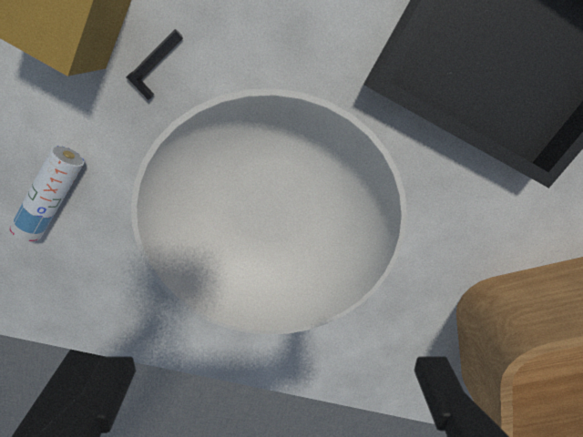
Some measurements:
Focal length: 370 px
Comparing how far the cube near [64, 31] and the hex key near [152, 63] are from the camera, the nearer is the cube.
In camera coordinates, the tray near [493, 76] has a depth of 0.213m.
The distance from the camera to the battery near [46, 193] is 0.223m.
Between point [540, 222] and point [212, 386], the one closer to the camera is point [540, 222].
distance from the cube near [64, 31] to the tray near [493, 76] is roughly 0.221m
Of point [245, 205] and point [396, 430], the one farther from the camera is point [396, 430].
Looking through the camera, point [34, 103] is about 0.217m away.
